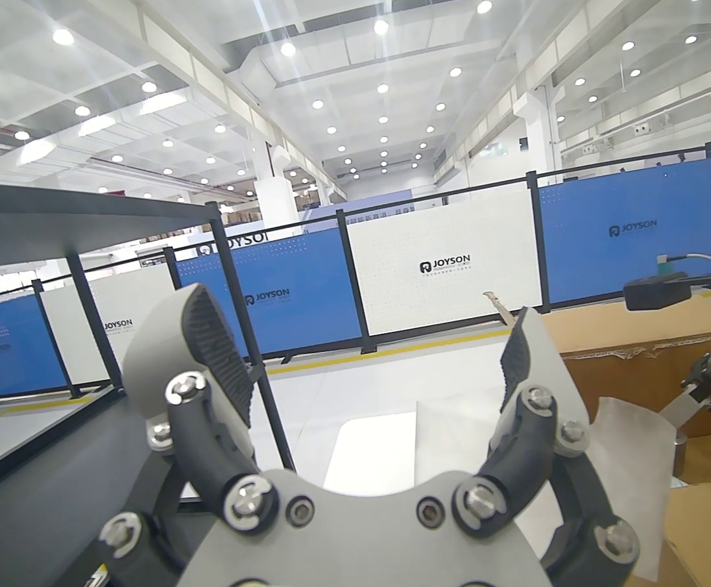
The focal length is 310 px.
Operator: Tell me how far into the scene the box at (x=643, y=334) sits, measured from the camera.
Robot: 0.41 m.
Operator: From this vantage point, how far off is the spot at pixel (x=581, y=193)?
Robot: 2.24 m.
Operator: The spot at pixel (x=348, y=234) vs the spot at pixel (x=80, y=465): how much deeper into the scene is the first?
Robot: 2.00 m.
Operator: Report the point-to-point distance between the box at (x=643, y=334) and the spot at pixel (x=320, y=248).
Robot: 2.23 m.
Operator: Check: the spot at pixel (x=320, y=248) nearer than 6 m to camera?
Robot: Yes.
